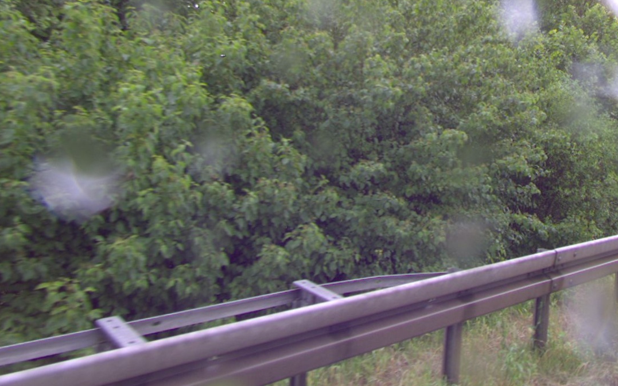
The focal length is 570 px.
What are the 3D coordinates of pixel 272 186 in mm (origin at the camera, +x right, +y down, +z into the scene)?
(-253, -50, 4017)

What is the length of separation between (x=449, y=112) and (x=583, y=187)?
2832mm

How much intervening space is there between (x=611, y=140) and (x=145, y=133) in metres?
7.30

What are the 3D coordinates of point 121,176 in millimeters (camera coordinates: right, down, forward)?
(-1201, -104, 3775)

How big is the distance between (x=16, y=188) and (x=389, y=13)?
11.3 ft

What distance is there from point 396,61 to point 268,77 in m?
1.21

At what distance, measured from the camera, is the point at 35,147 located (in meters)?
4.15

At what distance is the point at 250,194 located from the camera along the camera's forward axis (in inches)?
167

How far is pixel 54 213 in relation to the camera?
3.63 metres

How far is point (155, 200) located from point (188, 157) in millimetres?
521

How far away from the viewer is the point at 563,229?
6780 millimetres

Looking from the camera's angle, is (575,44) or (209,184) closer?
(209,184)

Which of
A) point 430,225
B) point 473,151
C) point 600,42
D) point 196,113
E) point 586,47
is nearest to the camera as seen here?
point 196,113

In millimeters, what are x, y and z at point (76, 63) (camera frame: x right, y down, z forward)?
(-1739, -937, 4334)

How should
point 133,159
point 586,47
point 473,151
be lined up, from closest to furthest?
point 133,159
point 473,151
point 586,47

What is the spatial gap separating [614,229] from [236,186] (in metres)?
6.74

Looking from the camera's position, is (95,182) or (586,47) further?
(586,47)

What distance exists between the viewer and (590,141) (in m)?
8.14

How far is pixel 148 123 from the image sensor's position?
4.09m

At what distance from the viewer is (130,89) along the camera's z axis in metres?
4.32

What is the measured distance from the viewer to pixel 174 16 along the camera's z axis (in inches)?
261

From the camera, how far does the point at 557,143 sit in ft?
25.2

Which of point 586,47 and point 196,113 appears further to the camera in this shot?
point 586,47
